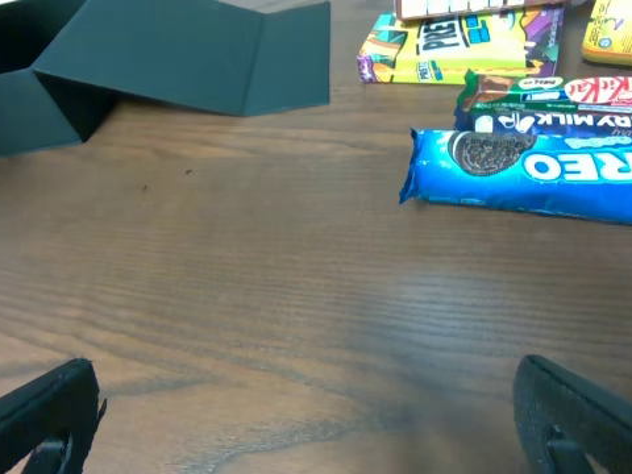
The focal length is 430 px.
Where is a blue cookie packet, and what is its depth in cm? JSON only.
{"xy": [626, 179], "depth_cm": 21.4}
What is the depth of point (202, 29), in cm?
45.8
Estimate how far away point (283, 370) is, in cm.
22.6
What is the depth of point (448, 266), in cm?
24.3
